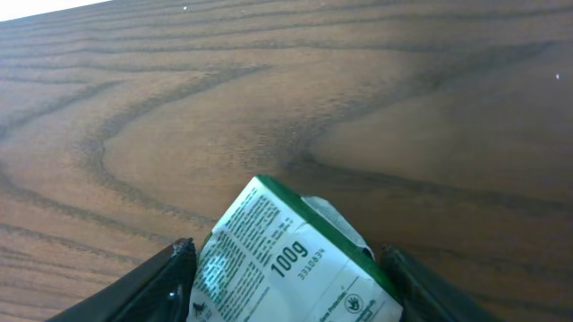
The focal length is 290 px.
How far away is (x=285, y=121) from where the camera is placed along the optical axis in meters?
0.127

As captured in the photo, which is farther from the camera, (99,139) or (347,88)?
(99,139)

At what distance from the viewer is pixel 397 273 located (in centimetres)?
8.0

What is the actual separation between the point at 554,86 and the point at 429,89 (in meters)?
0.041

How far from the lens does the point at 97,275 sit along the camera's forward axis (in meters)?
0.129

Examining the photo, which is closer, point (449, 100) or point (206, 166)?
point (449, 100)

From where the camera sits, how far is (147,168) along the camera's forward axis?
0.140 m

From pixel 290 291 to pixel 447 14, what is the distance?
0.414 ft

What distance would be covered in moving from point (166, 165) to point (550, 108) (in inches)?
6.09

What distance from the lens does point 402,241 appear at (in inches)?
3.96

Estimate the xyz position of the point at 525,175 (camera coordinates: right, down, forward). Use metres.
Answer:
(0.081, 0.005, 0.097)

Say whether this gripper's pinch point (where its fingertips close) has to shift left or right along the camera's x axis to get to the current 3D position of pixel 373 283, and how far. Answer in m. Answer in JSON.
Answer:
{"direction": "right", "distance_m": 0.023}

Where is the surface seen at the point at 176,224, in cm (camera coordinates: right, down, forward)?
(-4.7, 2.8, 12.6)

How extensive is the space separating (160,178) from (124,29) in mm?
105

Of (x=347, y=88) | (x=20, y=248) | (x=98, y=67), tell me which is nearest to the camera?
(x=347, y=88)

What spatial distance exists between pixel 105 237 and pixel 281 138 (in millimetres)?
94

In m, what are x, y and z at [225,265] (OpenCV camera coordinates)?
(-0.017, 0.031, 0.084)

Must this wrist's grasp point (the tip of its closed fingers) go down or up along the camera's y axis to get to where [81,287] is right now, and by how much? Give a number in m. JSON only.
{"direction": "down", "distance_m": 0.023}

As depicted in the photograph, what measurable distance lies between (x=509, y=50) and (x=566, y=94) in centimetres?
2.5

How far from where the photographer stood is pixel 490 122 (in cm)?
10.5

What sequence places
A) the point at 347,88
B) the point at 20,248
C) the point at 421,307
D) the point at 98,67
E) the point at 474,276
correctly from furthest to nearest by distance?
the point at 98,67, the point at 20,248, the point at 347,88, the point at 474,276, the point at 421,307

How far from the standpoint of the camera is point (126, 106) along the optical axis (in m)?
0.156

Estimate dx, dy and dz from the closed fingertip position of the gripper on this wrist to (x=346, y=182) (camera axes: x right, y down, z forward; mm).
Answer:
(25, -26, 17)

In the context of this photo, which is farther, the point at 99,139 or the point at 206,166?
the point at 99,139

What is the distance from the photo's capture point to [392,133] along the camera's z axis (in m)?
0.113

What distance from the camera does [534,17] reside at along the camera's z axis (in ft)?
0.367

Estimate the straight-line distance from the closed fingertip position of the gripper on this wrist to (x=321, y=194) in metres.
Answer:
0.032
